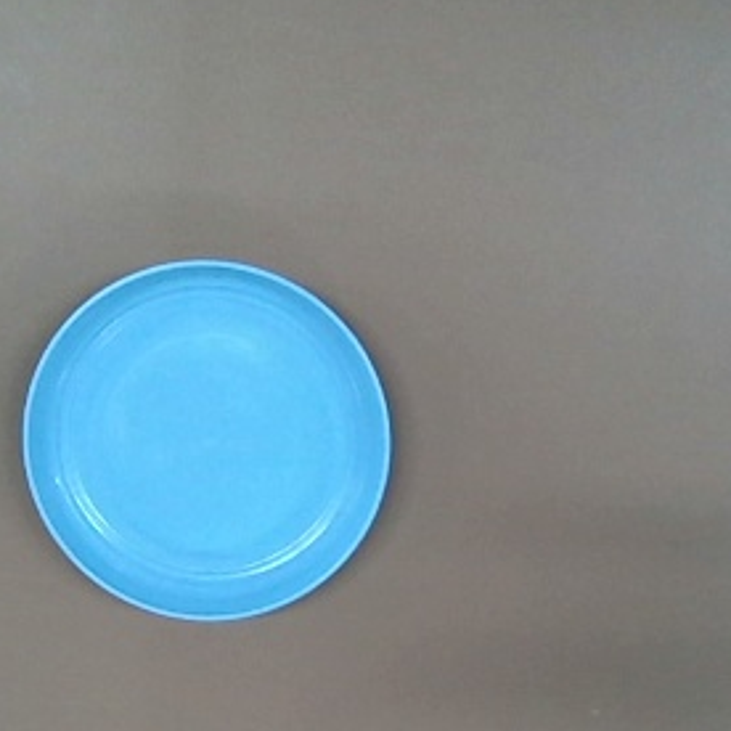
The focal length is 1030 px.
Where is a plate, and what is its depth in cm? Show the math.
Location: (205, 446)
Opposite edges: (25, 439), (390, 439)
Span in the image = 390 - 25 = 365 px
Actual span: about 20.0 cm
Distance = focal length * actual span / span in the image = 1030 * 20.0 / 365 = 56.4 cm
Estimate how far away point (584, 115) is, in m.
0.545
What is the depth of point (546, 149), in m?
0.549
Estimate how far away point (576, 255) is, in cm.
56.3
